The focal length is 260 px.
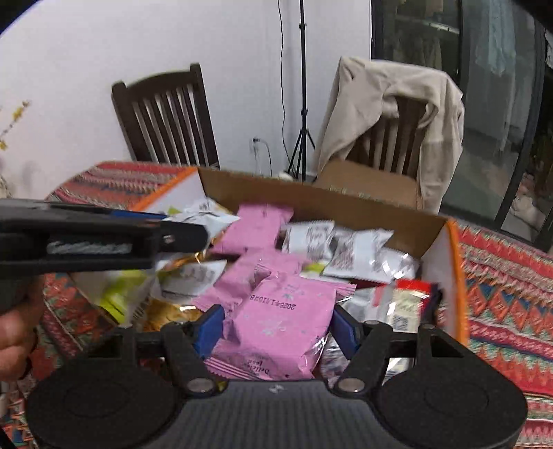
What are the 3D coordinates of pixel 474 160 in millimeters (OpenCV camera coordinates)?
(1375, -625, 1319)

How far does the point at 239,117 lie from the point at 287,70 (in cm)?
47.2

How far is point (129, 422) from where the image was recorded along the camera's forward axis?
0.124 feet

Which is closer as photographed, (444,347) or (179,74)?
(444,347)

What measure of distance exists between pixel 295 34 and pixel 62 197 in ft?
4.646

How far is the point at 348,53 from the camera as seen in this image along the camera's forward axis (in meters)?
1.141

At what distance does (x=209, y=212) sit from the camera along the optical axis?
1.059 feet

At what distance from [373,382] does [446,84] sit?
1001mm

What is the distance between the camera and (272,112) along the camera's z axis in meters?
1.379

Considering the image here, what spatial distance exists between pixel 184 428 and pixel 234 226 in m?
0.275

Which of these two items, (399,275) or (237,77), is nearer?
(399,275)

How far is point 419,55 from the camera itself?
132.3 cm

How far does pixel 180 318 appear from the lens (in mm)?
199

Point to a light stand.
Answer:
[303,87]

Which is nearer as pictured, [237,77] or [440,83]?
[440,83]

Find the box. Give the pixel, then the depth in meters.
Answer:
(424, 231), 0.245 meters

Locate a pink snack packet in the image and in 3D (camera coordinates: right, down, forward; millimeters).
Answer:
(279, 331), at (1, 40, 121)

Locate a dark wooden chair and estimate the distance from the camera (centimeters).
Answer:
(166, 121), 77.9 centimeters

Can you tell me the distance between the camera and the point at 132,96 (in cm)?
60.5

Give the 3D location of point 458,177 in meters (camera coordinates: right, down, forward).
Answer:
(1.295, -0.523, 1.452)

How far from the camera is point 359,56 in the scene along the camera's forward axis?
3.760 ft
